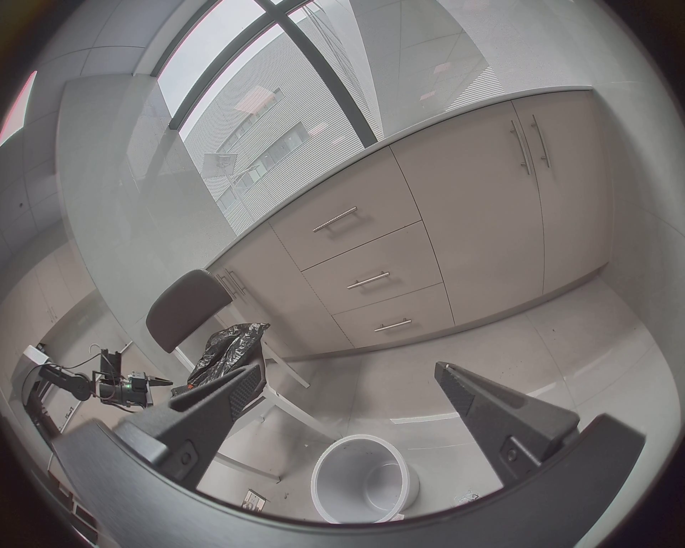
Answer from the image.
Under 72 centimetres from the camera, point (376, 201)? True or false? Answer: True.
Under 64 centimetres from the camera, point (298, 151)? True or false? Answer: False.
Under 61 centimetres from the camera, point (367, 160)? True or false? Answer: True.
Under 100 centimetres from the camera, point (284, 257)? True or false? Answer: True.
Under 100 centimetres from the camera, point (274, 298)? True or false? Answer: True.
